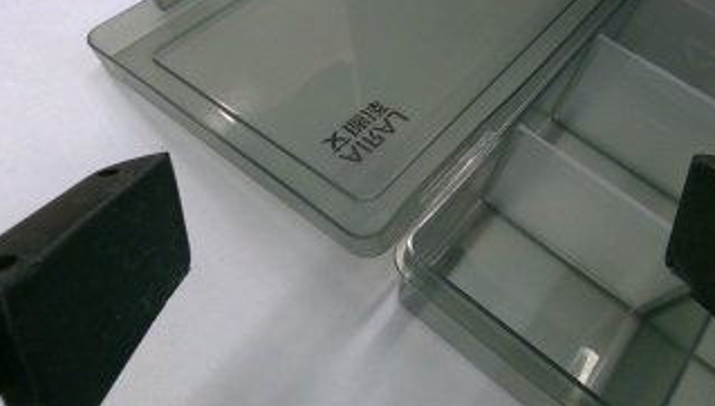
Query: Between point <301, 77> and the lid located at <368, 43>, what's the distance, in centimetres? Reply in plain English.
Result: Straight-line distance, point <301, 77> to the lid located at <368, 43>: 3.2 cm.
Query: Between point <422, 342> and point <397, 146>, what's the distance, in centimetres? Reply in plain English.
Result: Straight-line distance, point <422, 342> to point <397, 146>: 6.9 cm.
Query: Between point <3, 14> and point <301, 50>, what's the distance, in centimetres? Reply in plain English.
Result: Straight-line distance, point <3, 14> to point <301, 50>: 11.6 cm.
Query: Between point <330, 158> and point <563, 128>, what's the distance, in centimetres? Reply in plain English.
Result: Straight-line distance, point <330, 158> to point <563, 128>: 8.9 cm.
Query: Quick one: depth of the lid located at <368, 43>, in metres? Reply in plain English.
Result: From the viewpoint of this photo, the lid located at <368, 43> is 0.199 m away.
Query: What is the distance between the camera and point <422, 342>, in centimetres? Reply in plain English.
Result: Point <422, 342> sits 14.3 cm from the camera.
